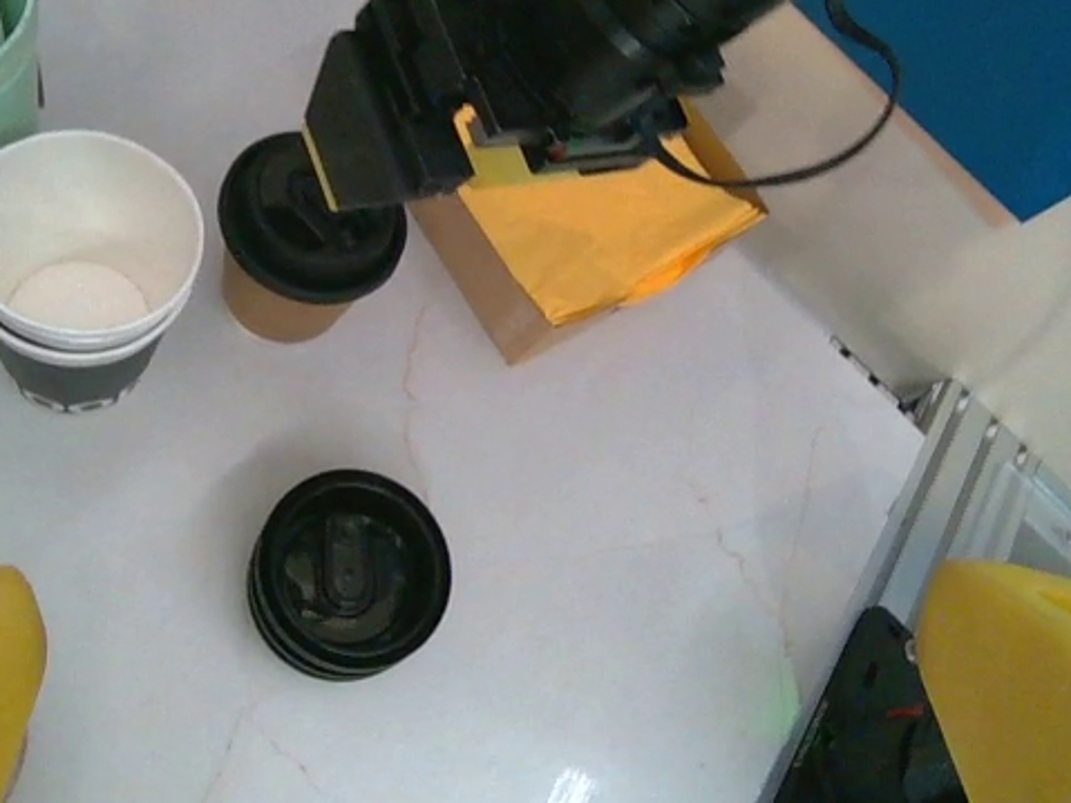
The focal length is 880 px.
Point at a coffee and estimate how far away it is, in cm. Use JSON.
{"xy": [307, 229], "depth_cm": 39.4}
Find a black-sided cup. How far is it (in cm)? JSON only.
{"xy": [81, 262], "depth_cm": 39.4}
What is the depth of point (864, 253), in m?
0.657
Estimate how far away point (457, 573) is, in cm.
45.5
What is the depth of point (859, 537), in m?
0.565
